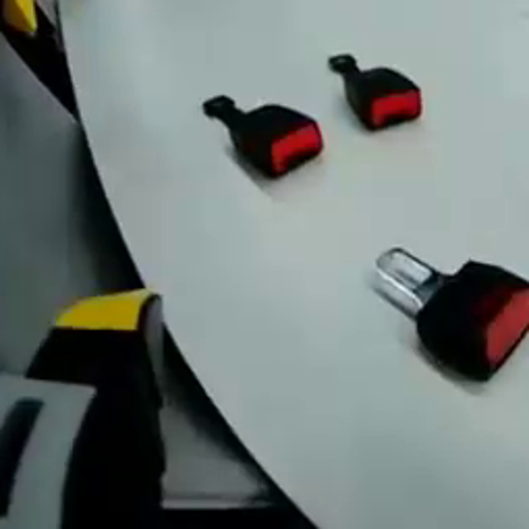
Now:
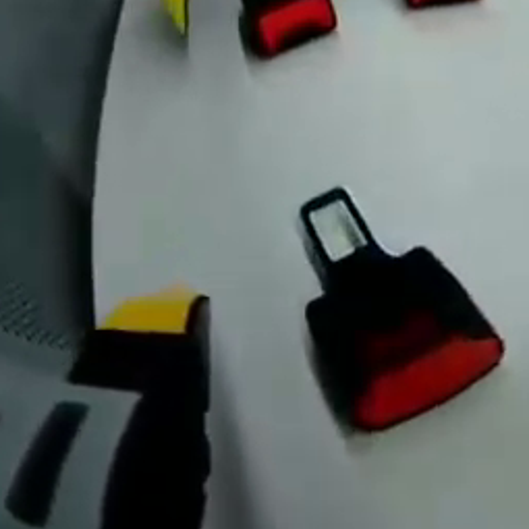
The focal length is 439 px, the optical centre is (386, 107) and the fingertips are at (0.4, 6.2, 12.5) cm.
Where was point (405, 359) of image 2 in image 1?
[498, 311]
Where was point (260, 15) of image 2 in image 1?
[270, 145]
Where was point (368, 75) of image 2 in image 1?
[363, 180]
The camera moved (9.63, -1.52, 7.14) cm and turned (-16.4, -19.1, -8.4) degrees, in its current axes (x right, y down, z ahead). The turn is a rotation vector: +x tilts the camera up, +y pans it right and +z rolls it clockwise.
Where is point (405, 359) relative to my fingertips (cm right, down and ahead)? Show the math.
In image 1: (498, 311)
Lens distortion: large, but it has little effect on this depth
Corrected for the turn = (498, 311) rotated by (16.4, 19.1, 8.4) degrees = (629, 215)
Shift in x = 629 - 405 = 224 px
Pixels from centre = 629 - 386 = 243 px
Depth = (focal length * move right - pixels from centre * move ahead) / shift = (439 * 9.63 - 243 * 7.14) / 224 = (4227.57 - 1735.02) / 224 = 2492.55 / 224 = 11.1 cm
Right of the camera ≈ 0.5 cm
Down from the camera ≈ 7.3 cm
From the fingertips = (right, down, depth) - fingertips = (0.5, 7.3, 11.1) - (0.4, 6.2, 12.5) = (0.1, 1.1, -1.4) cm
Between the fingers? maybe
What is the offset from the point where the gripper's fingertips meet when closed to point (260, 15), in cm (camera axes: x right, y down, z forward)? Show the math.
In image 1: (270, 145)
Lens distortion: small
Corrected for the turn = (270, 145) rotated by (16.4, 19.1, 8.4) degrees = (424, 12)
Shift in x = 424 - 260 = 164 px
Pixels from centre = 424 - 386 = 38 px
Depth = (focal length * move right - pixels from centre * move ahead) / shift = (439 * 9.63 - 38 * 7.14) / 164 = (4227.57 - 271.32) / 164 = 3956.25 / 164 = 24.1 cm
Right of the camera ≈ -7.3 cm
Down from the camera ≈ -5.3 cm
From the fingertips = (right, down, depth) - fingertips = (-7.3, -5.3, 24.1) - (0.4, 6.2, 12.5) = (-7.7, -11.5, 11.6) cm
Between the fingers? no
